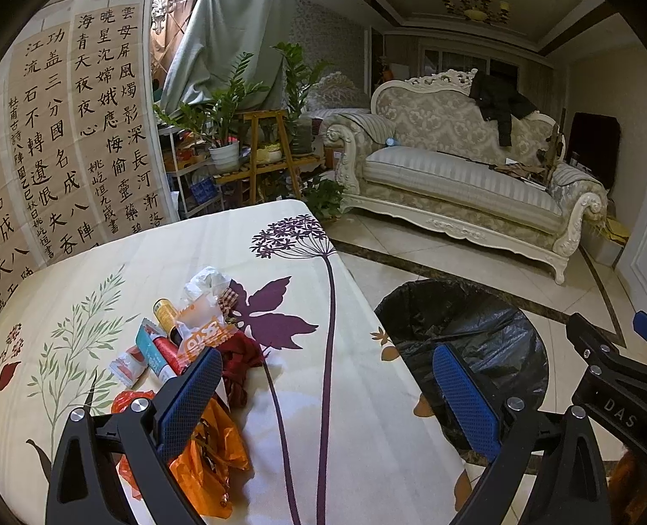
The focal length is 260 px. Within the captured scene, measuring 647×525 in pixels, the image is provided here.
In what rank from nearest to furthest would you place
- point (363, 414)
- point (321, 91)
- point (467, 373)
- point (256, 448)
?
point (467, 373) → point (256, 448) → point (363, 414) → point (321, 91)

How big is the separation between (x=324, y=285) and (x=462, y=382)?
0.209 m

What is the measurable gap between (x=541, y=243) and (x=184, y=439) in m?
1.731

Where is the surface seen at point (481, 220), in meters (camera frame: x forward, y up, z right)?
(1.308, 0.258, 0.911)

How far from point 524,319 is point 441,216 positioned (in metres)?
1.237

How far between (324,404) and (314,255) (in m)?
0.192

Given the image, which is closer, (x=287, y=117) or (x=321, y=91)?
(x=287, y=117)

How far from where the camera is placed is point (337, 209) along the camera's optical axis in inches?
58.24

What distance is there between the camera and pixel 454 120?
1.579 metres

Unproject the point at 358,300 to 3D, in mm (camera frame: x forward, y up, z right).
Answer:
(260, -38, 35)

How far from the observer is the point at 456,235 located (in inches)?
56.52

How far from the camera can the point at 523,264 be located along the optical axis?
1.319 metres

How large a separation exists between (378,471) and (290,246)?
282 millimetres

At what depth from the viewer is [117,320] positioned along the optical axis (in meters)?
0.238

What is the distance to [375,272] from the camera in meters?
1.299

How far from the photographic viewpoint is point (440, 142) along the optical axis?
1.696 meters

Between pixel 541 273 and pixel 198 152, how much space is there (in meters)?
2.198

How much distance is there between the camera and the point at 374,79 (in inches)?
151.57

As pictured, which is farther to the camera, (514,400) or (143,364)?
(143,364)

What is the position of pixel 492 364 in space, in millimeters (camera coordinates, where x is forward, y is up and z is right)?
(312, -150, 255)

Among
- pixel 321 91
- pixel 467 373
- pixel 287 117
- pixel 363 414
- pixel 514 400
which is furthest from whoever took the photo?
pixel 321 91

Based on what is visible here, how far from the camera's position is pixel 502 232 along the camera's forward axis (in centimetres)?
126.7

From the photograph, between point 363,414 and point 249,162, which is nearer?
point 363,414
